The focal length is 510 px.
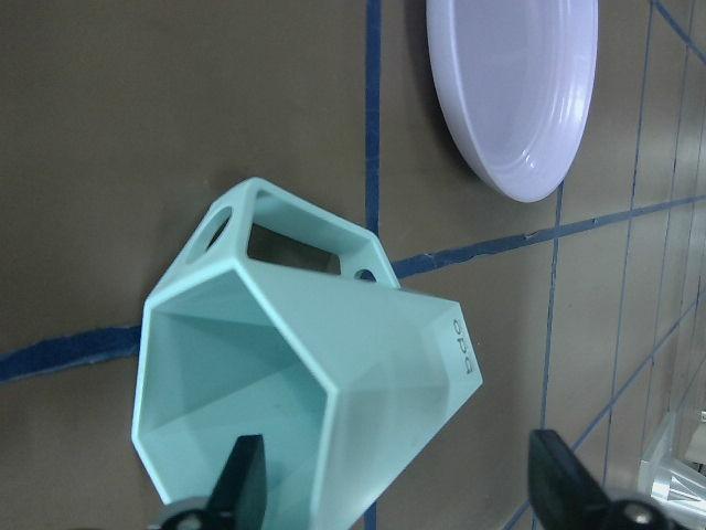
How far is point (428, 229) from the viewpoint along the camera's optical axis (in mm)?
274

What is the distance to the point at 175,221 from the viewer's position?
0.162 meters

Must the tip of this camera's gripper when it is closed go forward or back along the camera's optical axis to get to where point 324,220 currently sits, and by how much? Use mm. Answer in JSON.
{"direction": "forward", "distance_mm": 29}

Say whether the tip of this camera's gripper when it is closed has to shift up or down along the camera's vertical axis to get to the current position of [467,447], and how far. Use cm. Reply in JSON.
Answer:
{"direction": "down", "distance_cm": 6.4}

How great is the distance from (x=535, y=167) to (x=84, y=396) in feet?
0.964

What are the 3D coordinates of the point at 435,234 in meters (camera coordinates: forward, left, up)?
(0.281, -0.043, 0.018)

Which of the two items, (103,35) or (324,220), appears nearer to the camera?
(103,35)

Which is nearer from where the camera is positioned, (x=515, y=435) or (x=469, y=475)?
(x=469, y=475)

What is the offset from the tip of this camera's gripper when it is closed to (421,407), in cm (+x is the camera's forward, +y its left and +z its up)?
(-0.5, -0.8, 1.5)

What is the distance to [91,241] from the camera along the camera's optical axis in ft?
0.470

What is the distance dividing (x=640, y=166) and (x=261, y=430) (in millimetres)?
596

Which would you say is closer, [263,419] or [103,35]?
[103,35]

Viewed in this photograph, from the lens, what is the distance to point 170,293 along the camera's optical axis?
0.151 meters

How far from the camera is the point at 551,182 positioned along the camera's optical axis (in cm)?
33.2

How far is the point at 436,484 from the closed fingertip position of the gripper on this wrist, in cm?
18.0

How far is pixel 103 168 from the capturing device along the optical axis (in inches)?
5.65

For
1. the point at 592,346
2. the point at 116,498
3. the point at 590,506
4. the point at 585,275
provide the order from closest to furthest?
the point at 590,506 < the point at 116,498 < the point at 585,275 < the point at 592,346

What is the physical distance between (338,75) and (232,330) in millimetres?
111

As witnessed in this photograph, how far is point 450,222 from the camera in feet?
0.956

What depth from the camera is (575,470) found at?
12.3 centimetres

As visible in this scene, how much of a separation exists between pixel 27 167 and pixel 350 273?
120mm

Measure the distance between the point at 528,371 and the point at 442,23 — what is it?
11.40 inches

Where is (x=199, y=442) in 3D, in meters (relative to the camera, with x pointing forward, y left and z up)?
(0.168, 0.052, -0.058)

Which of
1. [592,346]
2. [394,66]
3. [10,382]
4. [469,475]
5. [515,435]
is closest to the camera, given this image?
[10,382]

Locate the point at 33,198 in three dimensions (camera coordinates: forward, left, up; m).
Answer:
(0.131, 0.083, 0.018)

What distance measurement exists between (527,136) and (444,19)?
147 mm

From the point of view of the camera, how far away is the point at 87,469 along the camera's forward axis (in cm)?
15.0
